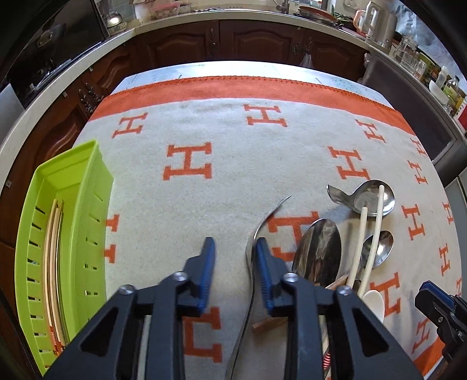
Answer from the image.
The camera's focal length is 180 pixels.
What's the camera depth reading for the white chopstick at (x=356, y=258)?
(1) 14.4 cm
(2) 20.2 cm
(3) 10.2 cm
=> 3
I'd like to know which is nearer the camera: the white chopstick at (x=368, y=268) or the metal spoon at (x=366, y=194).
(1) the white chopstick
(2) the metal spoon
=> 1
